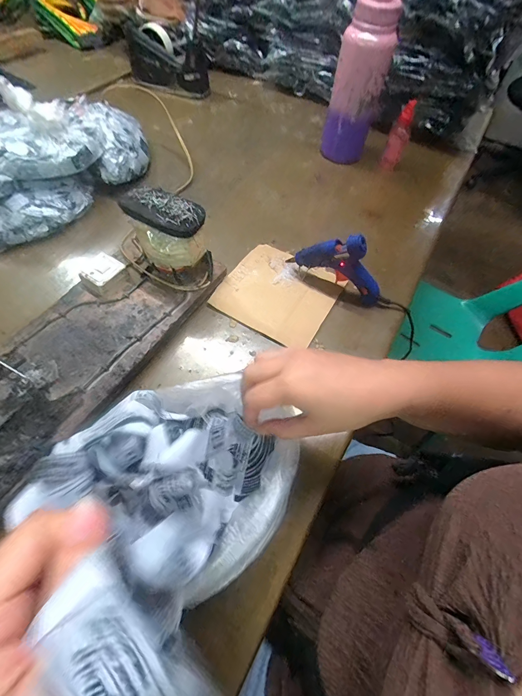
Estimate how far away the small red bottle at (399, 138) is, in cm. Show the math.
Edge pixels: (412, 99), (389, 169)
Real size ≈ 14.8 cm
Size in pixels = √((412 - 389)² + (169 - 99)²) = 74 px
Focal length ≈ 310 px
Depth = focal length × real size / size in pixels = 310 × 14.8 / 74 = 62.0 cm
